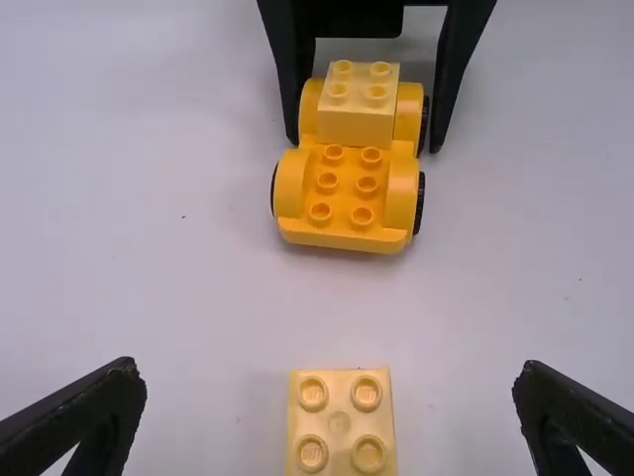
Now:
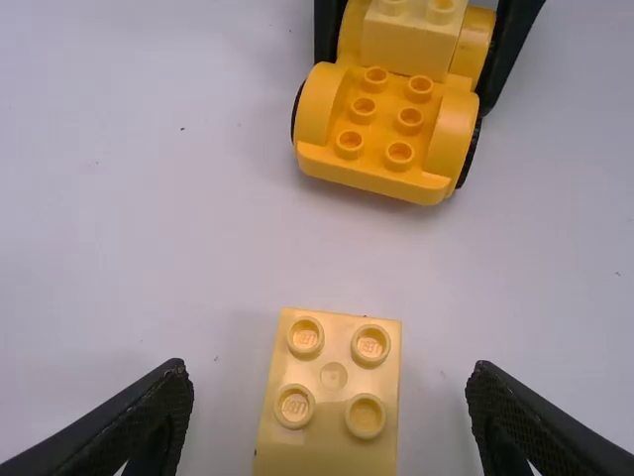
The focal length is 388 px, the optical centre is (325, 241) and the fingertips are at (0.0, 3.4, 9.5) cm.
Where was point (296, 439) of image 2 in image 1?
out of view
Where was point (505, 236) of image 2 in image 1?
[465, 269]
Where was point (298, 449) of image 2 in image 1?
out of view
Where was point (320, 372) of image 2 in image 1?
[328, 421]
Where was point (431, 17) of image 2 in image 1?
[370, 103]
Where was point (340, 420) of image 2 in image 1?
[349, 460]
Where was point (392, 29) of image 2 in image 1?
[340, 115]
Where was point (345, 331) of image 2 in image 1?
[344, 384]
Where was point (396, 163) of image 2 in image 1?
[360, 225]
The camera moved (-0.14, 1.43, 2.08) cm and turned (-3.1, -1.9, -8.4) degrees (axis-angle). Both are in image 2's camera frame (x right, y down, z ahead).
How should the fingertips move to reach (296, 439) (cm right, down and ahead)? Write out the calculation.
In image 1: out of view, so can't triangulate
Estimated depth ≈ 8.5 cm
Right of the camera = (x - centre x) · depth / focal length = (296 - 325) · 8.5 / 388 = -0.6 cm
Down from the camera = (y - centre y) · depth / focal length = (439 - 241) · 8.5 / 388 = 4.3 cm
Offset = (right, down, depth) - fingertips = (-0.6, 4.3, 8.5) - (0.0, 3.4, 9.5) = (-0.6, 0.9, -1.0) cm
Is that point where the fingertips would close? yes
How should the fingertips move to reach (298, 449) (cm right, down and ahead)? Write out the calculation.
In image 1: out of view, so can't triangulate
Estimated depth ≈ 8.4 cm
Right of the camera = (x - centre x) · depth / focal length = (298 - 325) · 8.4 / 388 = -0.6 cm
Down from the camera = (y - centre y) · depth / focal length = (449 - 241) · 8.4 / 388 = 4.5 cm
Offset = (right, down, depth) - fingertips = (-0.6, 4.5, 8.4) - (0.0, 3.4, 9.5) = (-0.6, 1.1, -1.1) cm
Is that point where the fingertips would close? yes
